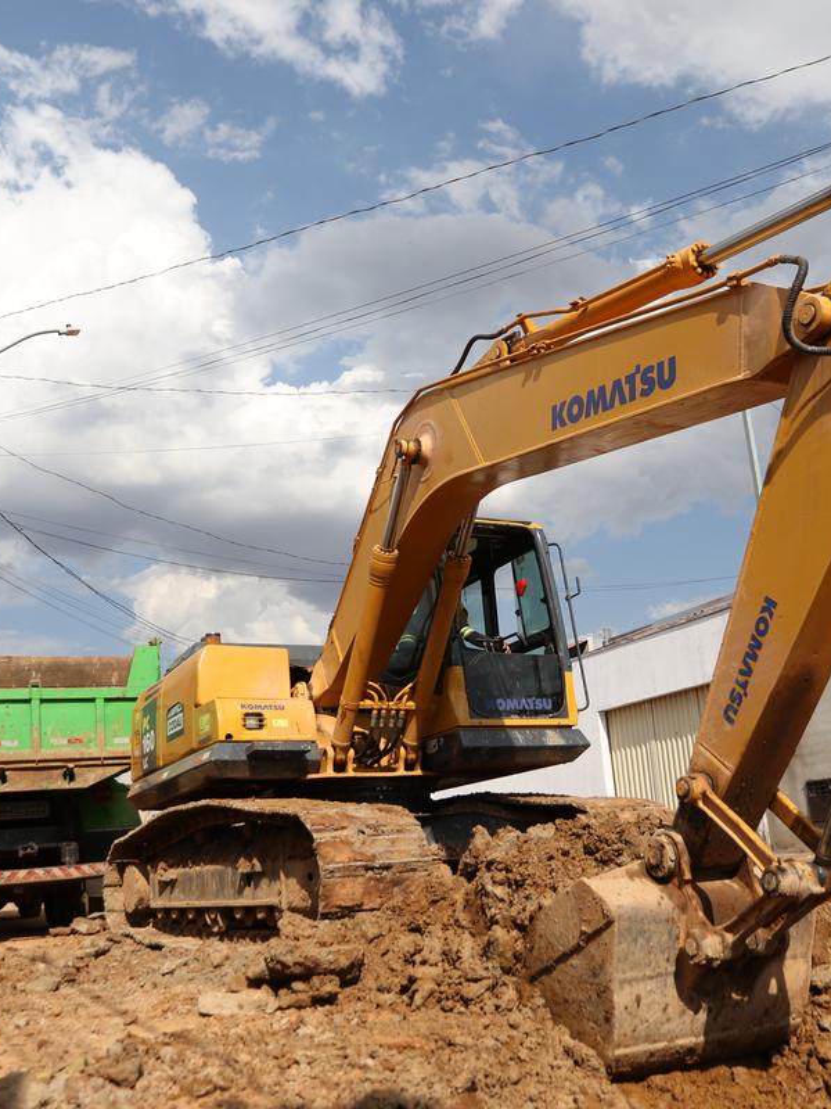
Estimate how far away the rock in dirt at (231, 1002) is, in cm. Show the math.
Endpoints: (196, 1005), (276, 1000)
Real size ≈ 39.6 cm
Apparent size = sqrt((276 - 196)^2 + (1005 - 1000)^2) = 80 px
Focal length ≈ 1190 px
Depth = focal length * real size / apparent size = 1190 * 39.6 / 80 = 589.0 cm
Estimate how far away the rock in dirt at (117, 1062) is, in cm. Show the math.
Endpoints: (91, 1067), (144, 1067)
Real size ≈ 21.2 cm
Apparent size = 144 - 91 = 53 px
Depth = focal length * real size / apparent size = 1190 * 21.2 / 53 = 476.0 cm
